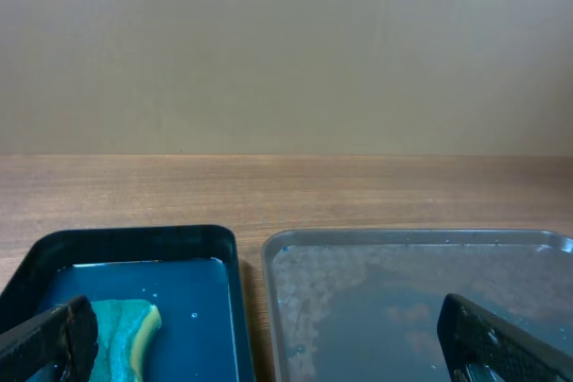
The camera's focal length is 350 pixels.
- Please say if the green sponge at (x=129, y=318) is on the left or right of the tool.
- It's left for the green sponge at (x=129, y=318).
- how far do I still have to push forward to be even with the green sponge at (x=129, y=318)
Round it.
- Roughly 12 centimetres ahead of the tips.
